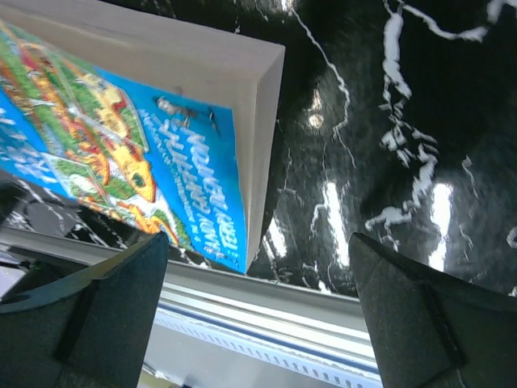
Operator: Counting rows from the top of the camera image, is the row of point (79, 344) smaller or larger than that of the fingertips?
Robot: Larger
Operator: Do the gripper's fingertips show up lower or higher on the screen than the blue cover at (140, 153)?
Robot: Lower
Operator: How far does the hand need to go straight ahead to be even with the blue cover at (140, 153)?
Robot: 25 millimetres
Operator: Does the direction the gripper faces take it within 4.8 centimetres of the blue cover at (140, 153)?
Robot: No
